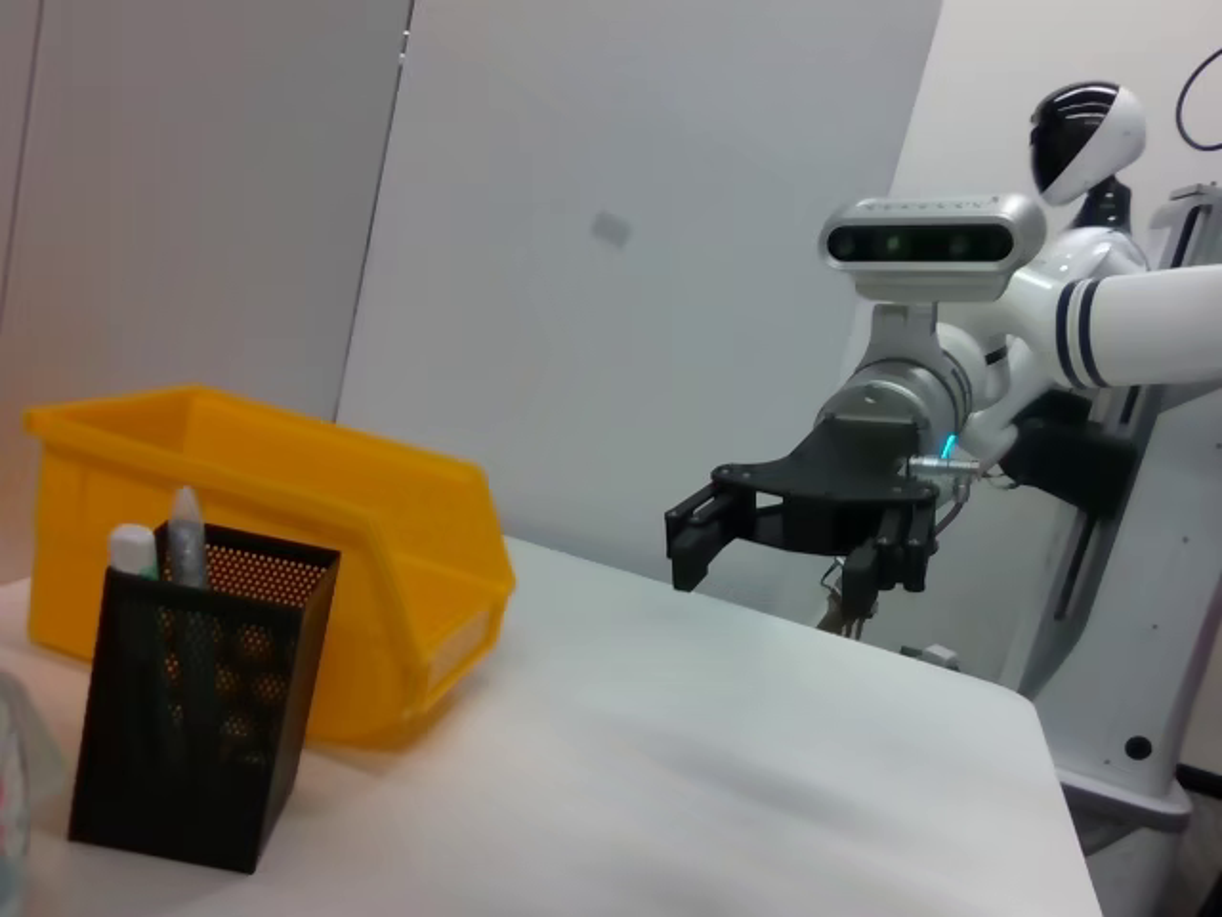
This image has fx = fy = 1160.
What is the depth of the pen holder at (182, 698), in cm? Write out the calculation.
Real span ≈ 13.1 cm
Edges: (166, 857), (229, 529)
Span in pixels = sqrt((229 - 166)^2 + (857 - 529)^2) = 334 px
Depth = focal length * real span / span in pixels = 1160 * 13.1 / 334 = 45.5 cm
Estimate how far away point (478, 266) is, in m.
0.960
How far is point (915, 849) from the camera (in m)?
0.590
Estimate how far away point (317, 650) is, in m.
0.477
